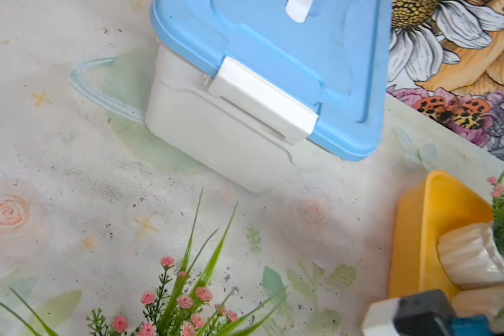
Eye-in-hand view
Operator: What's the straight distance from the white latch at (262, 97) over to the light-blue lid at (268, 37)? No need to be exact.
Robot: 7 cm
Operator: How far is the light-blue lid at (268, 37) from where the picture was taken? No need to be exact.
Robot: 31 cm
